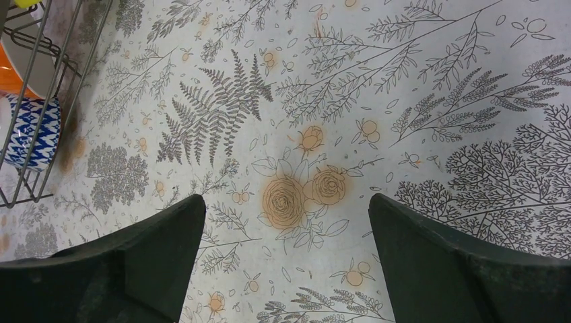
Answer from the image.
Query: Determine whether the blue-and-white bowl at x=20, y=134 is within 29 in of the end-effector fingertips. Reply YES or NO.
Result: YES
